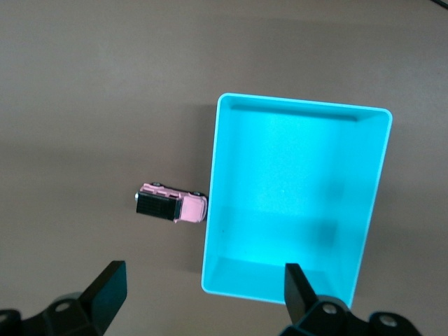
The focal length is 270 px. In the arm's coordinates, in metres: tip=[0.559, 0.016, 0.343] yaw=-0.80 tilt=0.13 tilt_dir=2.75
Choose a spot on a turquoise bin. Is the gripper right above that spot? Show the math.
Turquoise bin: pixel (297, 164)
Going straight down, the gripper lands at: (240, 170)
Offset right in the image ≈ 0.104 m
Offset up in the image ≈ 0.011 m
Image right, in the arm's axes = (cos(yaw), sin(yaw)) = (cos(-0.80), sin(-0.80)) = (0.697, -0.717)
Image up, in the arm's axes = (-sin(yaw), cos(yaw)) = (0.717, 0.697)
Move = offset right × image right + offset up × image up = 0.104 × (0.697, -0.717) + 0.011 × (0.717, 0.697) = (0.080, -0.067) m
Target = tip + move = (0.559, 0.016) + (0.080, -0.067) = (0.639, -0.051) m
Length of the move = √(0.080² + (-0.067)²) = 0.104 m
Lined up (within 0.02 m)? 0.104 ≥ 0.02, so no
